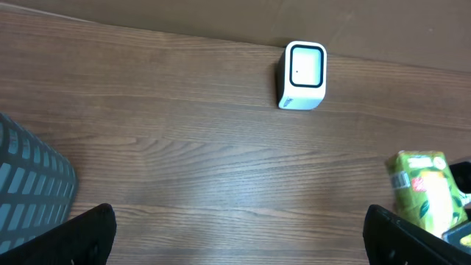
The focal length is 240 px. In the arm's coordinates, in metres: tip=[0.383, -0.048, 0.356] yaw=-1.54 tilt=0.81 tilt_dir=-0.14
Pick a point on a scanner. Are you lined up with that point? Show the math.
Scanner: at (302, 75)
Spot straight below the gripper: (199, 216)
Offset right in the picture ≈ 0.184 m
Offset up in the picture ≈ 0.271 m
Picture right, in the arm's axes = (cos(yaw), sin(yaw)) = (cos(-1.54), sin(-1.54)) = (0.031, -1.000)
Picture up, in the arm's axes = (-sin(yaw), cos(yaw)) = (1.000, 0.031)
Move = offset right × picture right + offset up × picture up = 0.184 × (0.031, -1.000) + 0.271 × (1.000, 0.031) = (0.277, -0.176) m
Target = tip + move = (0.383, -0.048) + (0.277, -0.176) = (0.660, -0.224) m
Length of the move = √(0.277² + (-0.176)²) = 0.328 m
Lined up (within 0.02 m)? 0.328 ≥ 0.02, so no
